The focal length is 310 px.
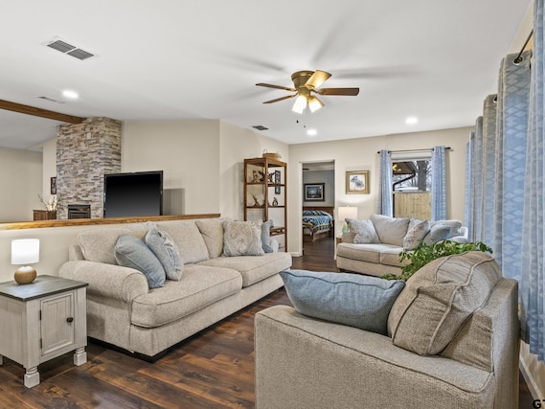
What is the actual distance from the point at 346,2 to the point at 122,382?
292 centimetres

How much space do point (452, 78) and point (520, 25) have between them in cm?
98

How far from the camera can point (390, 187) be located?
234 inches

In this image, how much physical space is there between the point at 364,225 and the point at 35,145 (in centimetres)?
726

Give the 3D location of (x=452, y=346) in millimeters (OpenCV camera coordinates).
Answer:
(625, 492, 1060)

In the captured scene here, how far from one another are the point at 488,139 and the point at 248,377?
2683mm

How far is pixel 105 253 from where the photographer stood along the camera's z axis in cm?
272

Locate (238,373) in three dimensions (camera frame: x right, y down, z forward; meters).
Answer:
(-0.24, 1.18, 2.17)

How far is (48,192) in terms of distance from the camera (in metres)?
6.27

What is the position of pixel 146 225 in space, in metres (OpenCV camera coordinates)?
(-1.32, 0.22, 3.24)

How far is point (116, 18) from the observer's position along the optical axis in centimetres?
223

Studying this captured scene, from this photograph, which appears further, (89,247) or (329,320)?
(89,247)

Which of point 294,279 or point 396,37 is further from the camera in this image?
point 396,37

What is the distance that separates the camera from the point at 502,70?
206 centimetres

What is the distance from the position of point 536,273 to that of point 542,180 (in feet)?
1.33

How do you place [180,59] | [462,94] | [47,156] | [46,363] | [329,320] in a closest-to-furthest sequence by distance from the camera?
1. [329,320]
2. [46,363]
3. [180,59]
4. [462,94]
5. [47,156]

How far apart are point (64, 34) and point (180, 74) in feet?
3.35

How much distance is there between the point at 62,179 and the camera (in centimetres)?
543

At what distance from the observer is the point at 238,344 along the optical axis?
2620 millimetres

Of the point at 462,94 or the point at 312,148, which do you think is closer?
the point at 462,94

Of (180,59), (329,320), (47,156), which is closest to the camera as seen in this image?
(329,320)

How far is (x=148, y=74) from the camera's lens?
3189 millimetres

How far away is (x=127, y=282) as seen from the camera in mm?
2317
